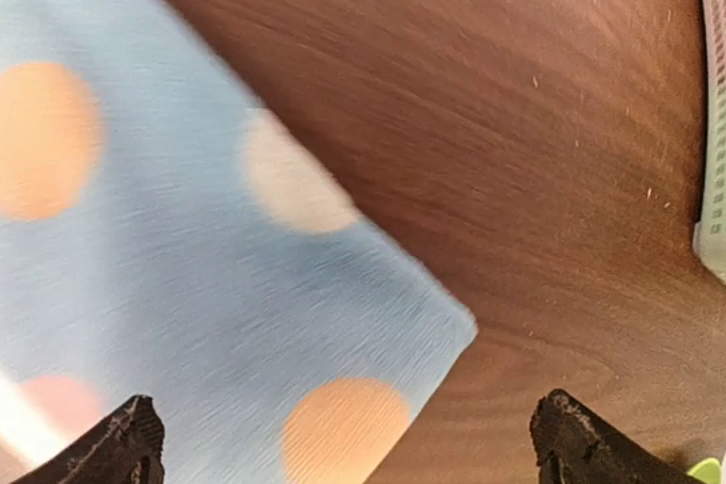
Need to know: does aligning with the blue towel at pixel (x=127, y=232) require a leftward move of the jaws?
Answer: yes
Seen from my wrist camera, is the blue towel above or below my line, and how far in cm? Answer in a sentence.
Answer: Go 2.8 cm up.
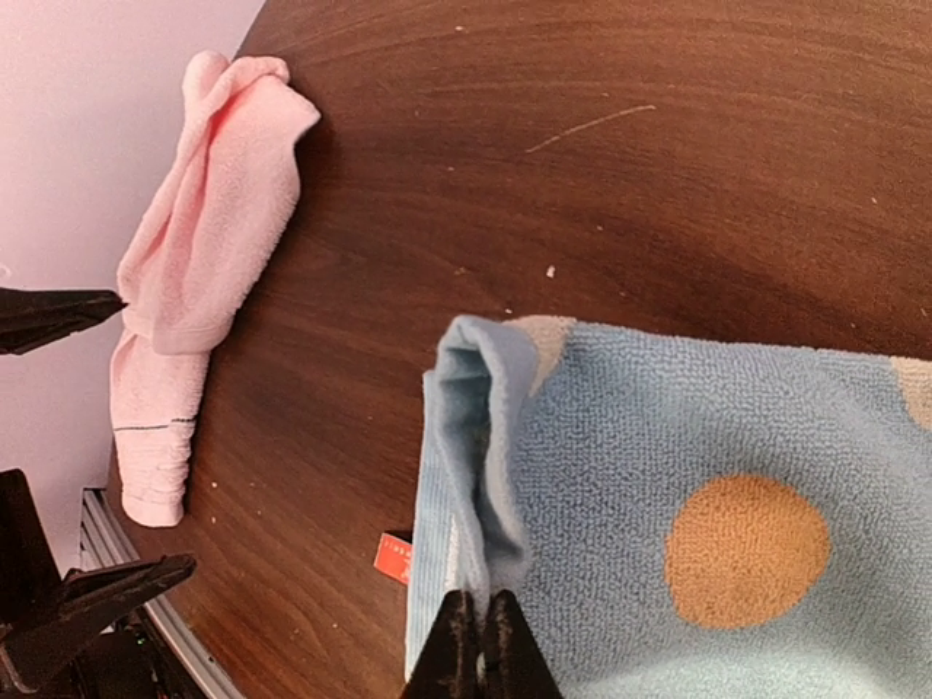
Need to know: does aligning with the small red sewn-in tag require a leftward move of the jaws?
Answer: yes
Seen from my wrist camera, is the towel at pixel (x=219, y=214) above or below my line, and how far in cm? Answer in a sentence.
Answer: Go 5.2 cm up.
